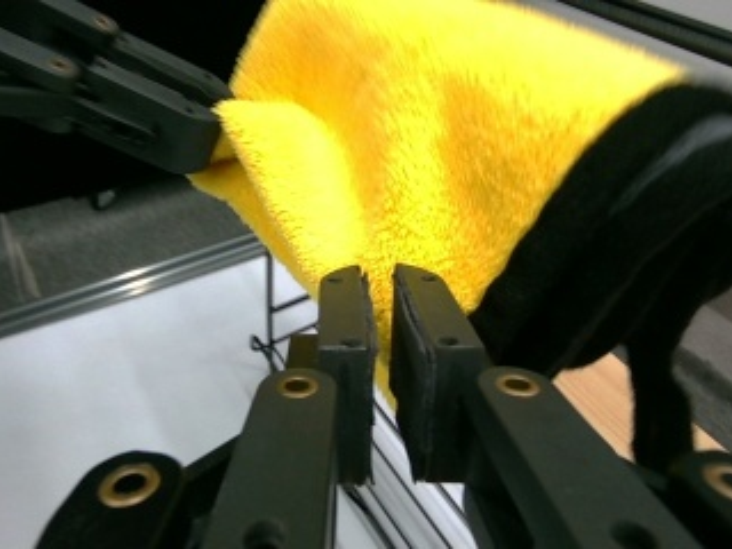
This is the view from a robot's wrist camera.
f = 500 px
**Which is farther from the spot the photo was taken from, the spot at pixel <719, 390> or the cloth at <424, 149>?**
the spot at pixel <719, 390>

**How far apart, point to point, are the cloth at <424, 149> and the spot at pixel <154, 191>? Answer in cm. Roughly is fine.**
157 centimetres

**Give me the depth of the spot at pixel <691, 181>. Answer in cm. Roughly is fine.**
9 centimetres

